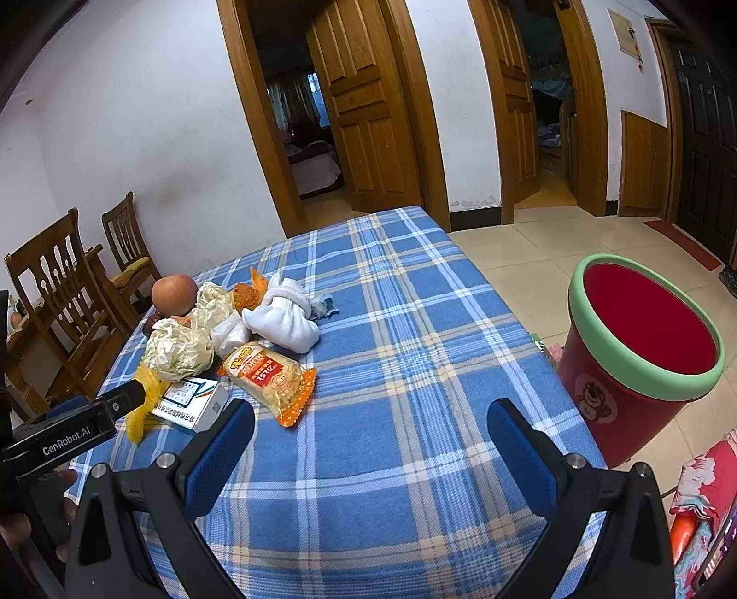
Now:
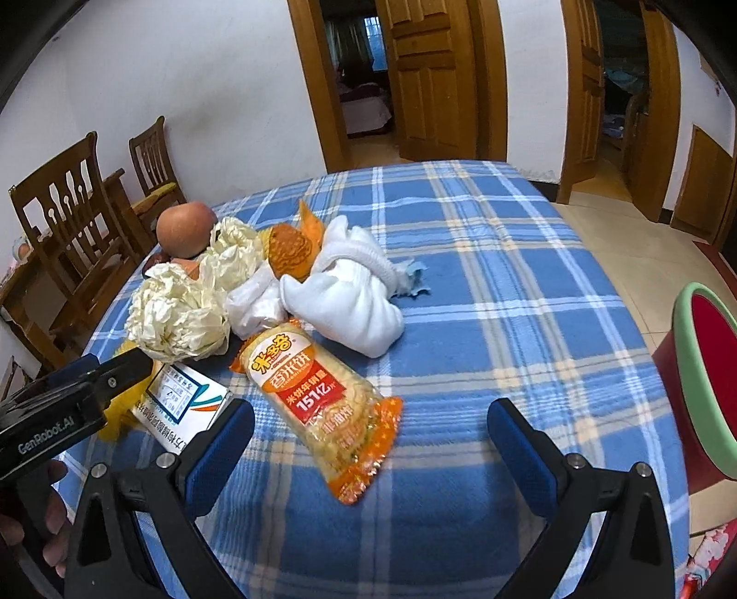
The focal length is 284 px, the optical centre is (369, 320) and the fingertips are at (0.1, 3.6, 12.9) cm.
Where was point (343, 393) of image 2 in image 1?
[281, 368]
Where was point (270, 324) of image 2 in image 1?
[239, 345]
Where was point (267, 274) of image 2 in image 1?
[236, 316]
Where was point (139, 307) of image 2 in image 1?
[154, 346]
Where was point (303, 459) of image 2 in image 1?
[263, 415]
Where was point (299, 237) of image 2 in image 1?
[250, 290]
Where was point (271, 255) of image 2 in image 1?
[236, 302]
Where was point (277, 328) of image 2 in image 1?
[243, 345]
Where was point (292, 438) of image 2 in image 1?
[258, 404]
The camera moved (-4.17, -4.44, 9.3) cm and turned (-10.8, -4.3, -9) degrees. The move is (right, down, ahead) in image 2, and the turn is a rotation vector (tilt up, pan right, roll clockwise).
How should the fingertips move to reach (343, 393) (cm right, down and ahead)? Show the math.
Match in image 1: (281, 368)
Lens distortion: small
Corrected for the turn = (281, 368) rotated by (10.8, 4.3, 9) degrees = (302, 302)
Disparity in y = 302 − 393 = -91 px
Pixels from centre = 302 − 320 = -18 px
Depth = (focal length × move down − pixels from centre × move ahead) / disparity = (284 × (-4.44) − (-18) × 9.3) / (-91) = (-1260.96 − (-167.4)) / (-91) = -1093.56 / (-91) = 12.0 cm
Right of the camera = (x − centre x) × depth / focal length = (343 − 369) × 12.0 / 284 = -1.1 cm
Down from the camera = (y − centre y) × depth / focal length = (393 − 320) × 12.0 / 284 = 3.1 cm
From the fingertips = (right, down, depth) − fingertips = (-1.1, 3.1, 12.0) − (0.1, 3.6, 12.9) = (-1.2, -0.5, -0.9) cm
Between the fingers? yes
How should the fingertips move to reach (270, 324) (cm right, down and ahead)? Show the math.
Match in image 1: (239, 345)
Lens distortion: small
Corrected for the turn = (239, 345) rotated by (10.8, 4.3, 9) degrees = (265, 273)
Disparity in y = 273 − 324 = -51 px
Pixels from centre = 273 − 320 = -47 px
Depth = (focal length × move down − pixels from centre × move ahead) / disparity = (284 × (-4.44) − (-47) × 9.3) / (-51) = (-1260.96 − (-437.1)) / (-51) = -823.86 / (-51) = 16.2 cm
Right of the camera ≈ -5.9 cm
Down from the camera ≈ 0.2 cm
From the fingertips = (right, down, depth) − fingertips = (-5.9, 0.2, 16.2) − (0.1, 3.6, 12.9) = (-6.0, -3.4, 3.3) cm
Between the fingers? no
